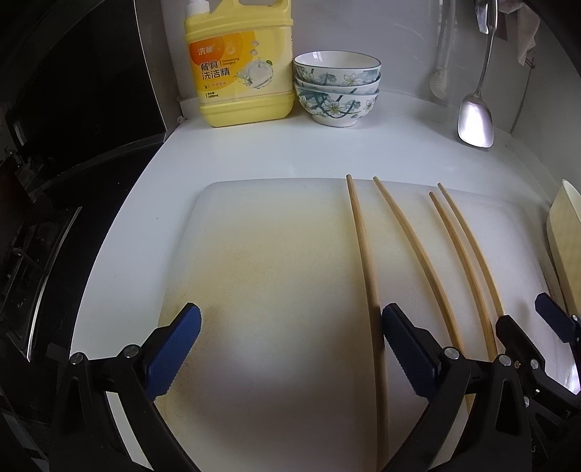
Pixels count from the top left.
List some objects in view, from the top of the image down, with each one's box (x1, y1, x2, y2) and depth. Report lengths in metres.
1. floral ceramic bowl: [293, 51, 381, 86]; 0.186 m
2. floral ceramic bowl: [294, 76, 381, 94]; 0.213 m
3. floral ceramic bowl: [295, 83, 378, 127]; 0.237 m
4. wooden chopstick: [346, 175, 389, 470]; 0.116 m
5. white cutting board: [156, 179, 572, 472]; 0.099 m

